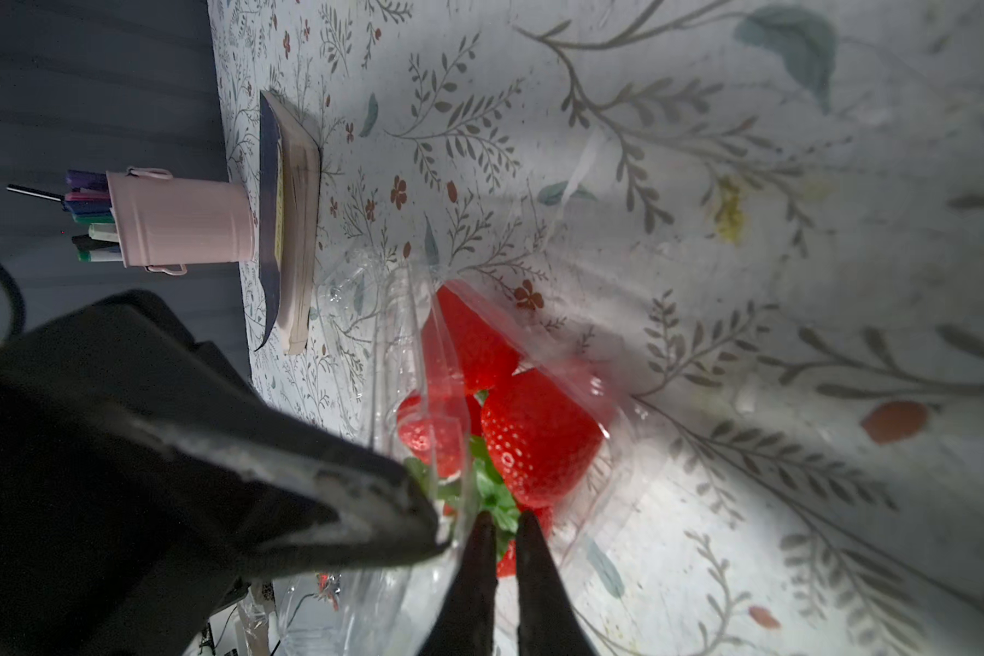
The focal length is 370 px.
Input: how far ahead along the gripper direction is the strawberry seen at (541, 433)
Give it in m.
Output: 0.017 meters.
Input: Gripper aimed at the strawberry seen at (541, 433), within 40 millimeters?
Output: Yes.
